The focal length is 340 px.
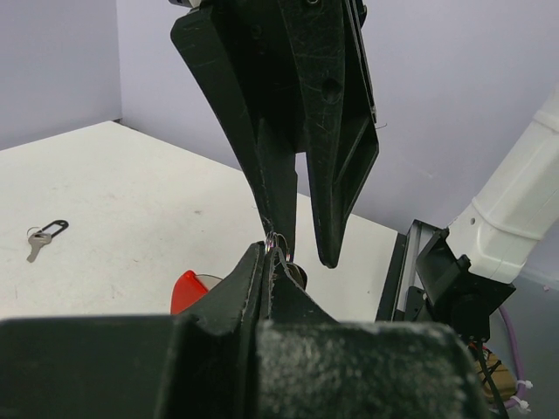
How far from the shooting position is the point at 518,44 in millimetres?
491

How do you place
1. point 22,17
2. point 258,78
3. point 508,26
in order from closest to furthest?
point 258,78, point 508,26, point 22,17

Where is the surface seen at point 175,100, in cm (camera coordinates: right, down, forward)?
(-23.2, -25.5, 77.3)

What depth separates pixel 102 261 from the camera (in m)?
0.443

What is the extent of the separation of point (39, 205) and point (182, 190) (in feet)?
0.712

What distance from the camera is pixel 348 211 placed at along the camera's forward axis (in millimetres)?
180

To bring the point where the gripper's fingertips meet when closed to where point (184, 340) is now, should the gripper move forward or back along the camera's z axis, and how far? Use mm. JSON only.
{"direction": "back", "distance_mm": 111}

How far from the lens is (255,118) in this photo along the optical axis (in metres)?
0.157

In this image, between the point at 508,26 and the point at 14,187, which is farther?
the point at 14,187

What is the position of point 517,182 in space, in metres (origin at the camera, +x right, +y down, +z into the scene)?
(0.203, -0.026, 0.287)

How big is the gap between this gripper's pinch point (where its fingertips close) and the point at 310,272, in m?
0.361

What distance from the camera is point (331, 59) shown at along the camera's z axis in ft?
0.433

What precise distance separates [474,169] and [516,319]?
25.1cm

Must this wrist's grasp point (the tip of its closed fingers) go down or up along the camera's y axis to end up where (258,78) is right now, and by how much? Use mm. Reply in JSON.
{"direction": "up", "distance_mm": 80}

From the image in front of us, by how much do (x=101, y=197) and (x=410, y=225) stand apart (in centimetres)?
56.7

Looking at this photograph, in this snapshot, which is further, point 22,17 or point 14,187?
point 22,17

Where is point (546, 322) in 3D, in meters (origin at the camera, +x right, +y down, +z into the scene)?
(0.403, 0.164, 0.510)

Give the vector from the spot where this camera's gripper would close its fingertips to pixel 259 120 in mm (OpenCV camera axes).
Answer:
(-3, -60, 9)

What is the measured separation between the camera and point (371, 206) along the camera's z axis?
2.295ft

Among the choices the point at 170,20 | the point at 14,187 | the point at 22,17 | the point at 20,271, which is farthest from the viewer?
the point at 170,20

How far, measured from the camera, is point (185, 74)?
0.733m

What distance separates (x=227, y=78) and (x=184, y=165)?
578mm

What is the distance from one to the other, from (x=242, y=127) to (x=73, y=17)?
2.319 ft

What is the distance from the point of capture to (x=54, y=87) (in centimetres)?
67.5

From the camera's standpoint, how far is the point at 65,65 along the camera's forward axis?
0.677 meters

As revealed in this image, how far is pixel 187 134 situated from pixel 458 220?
24.89 inches

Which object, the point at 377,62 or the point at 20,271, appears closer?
the point at 20,271
